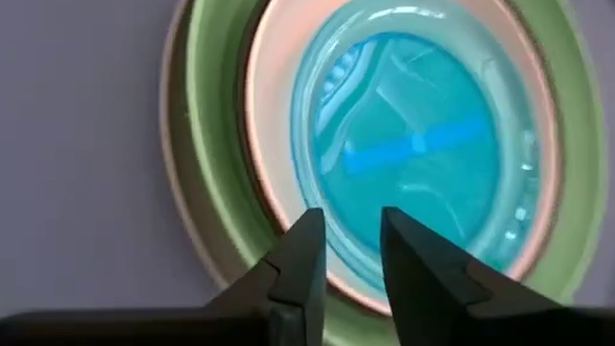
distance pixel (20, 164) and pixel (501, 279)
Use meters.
0.176 metres
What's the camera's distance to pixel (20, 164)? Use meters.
0.158 metres
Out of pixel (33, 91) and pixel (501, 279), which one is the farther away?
pixel (33, 91)
